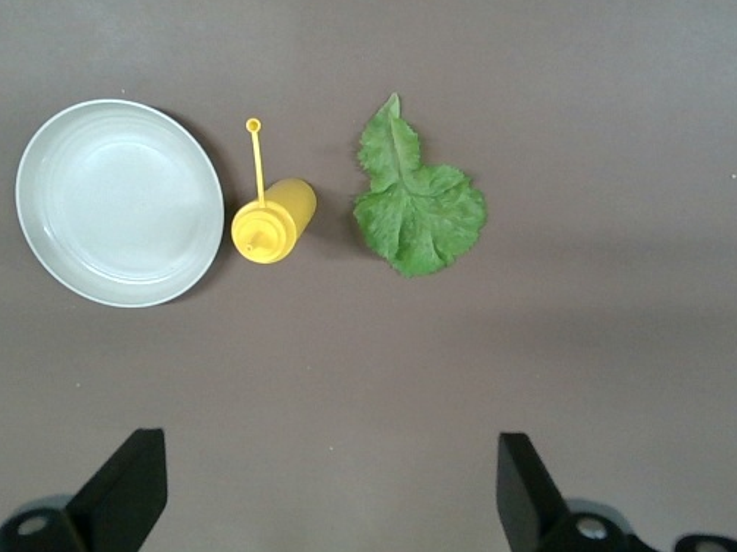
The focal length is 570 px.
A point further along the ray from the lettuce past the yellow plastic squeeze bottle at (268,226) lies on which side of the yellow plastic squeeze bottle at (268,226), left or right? Left.
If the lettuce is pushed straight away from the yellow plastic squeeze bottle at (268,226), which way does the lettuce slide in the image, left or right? Right.
